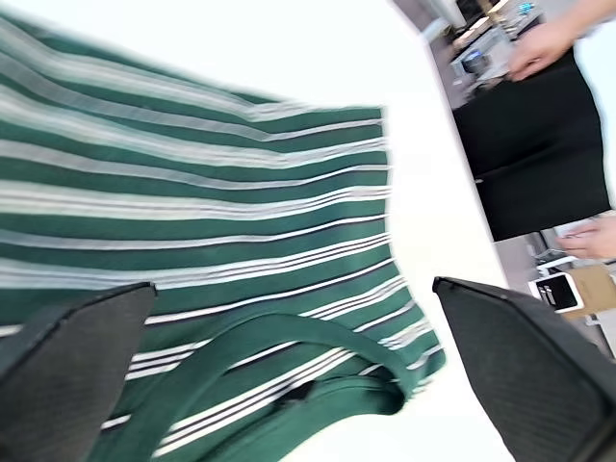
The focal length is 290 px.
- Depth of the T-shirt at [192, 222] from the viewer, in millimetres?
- 166 mm
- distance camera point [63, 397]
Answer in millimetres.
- 61 mm
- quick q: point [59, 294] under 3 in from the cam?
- no
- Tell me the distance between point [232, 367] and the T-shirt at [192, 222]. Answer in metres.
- 0.082 m
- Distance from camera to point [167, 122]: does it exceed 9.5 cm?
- yes
